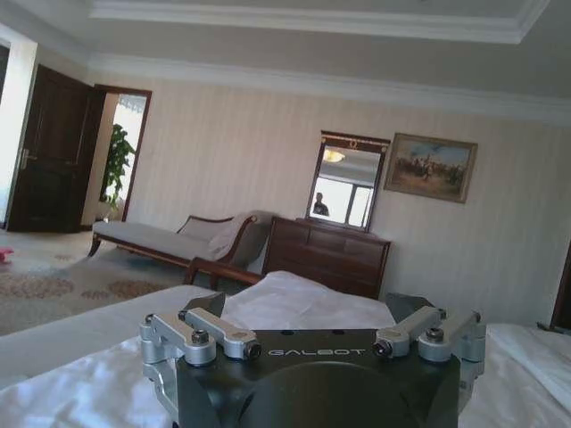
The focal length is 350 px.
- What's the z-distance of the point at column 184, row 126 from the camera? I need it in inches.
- 165.3 in
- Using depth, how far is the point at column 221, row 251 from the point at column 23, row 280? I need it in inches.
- 60.9 in
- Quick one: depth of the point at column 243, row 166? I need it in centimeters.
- 398.3 cm
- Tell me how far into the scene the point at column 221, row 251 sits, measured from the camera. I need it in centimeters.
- 332.3 cm
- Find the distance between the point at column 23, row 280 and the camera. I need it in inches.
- 103.4 in
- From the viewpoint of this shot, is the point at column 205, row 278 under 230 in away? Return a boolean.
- True
